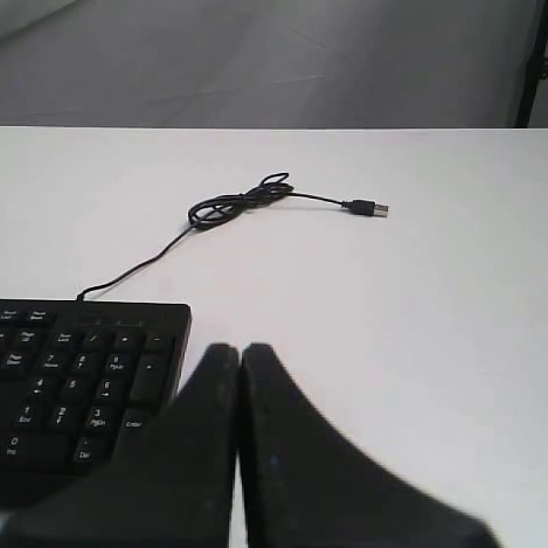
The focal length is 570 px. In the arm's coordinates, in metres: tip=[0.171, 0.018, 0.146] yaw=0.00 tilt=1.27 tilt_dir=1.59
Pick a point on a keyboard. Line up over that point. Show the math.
Keyboard: pixel (22, 388)
Where the gripper would land: below the picture
Offset right in the picture ≈ -0.115 m
Offset up in the picture ≈ 0.123 m
Picture right, in the arm's axes = (cos(yaw), sin(yaw)) = (cos(0.00), sin(0.00)) = (1.000, 0.000)
Picture up, in the arm's axes = (-sin(yaw), cos(yaw)) = (0.000, 1.000)
Move = offset right × picture right + offset up × picture up = -0.115 × (1.000, 0.000) + 0.123 × (0.000, 1.000) = (-0.115, 0.123) m
Target = tip + move = (0.171, 0.018) + (-0.115, 0.123) = (0.056, 0.141) m
Length of the move = √((-0.115)² + 0.123²) = 0.168 m
Lined up to begin with (within 0.02 m)? 0.168 ≥ 0.02, so no
